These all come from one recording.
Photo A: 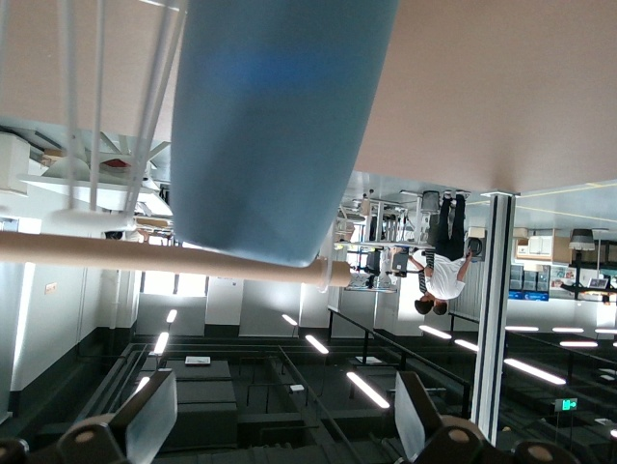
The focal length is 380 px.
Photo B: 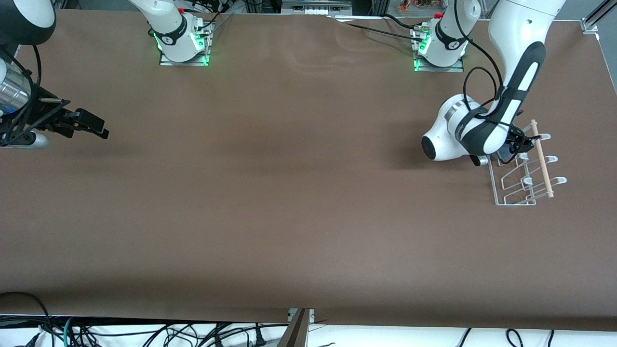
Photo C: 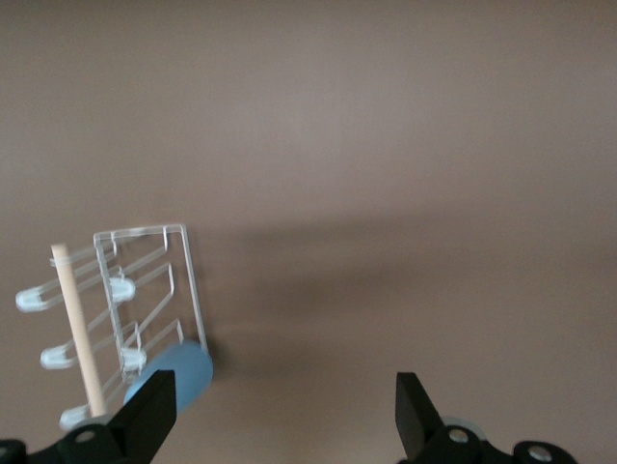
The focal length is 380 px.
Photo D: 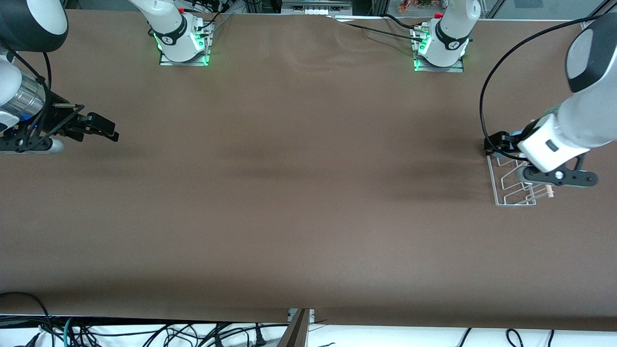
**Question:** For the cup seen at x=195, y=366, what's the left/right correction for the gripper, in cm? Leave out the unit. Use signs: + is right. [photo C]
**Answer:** -14.7

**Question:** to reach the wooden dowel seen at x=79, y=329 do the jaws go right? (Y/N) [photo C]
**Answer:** N

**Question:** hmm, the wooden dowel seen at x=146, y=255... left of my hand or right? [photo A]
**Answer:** left

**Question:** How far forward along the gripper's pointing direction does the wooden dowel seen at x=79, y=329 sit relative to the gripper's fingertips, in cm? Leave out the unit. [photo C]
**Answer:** 21.1

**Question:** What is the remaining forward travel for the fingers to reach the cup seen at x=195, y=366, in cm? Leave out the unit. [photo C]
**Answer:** 32.6

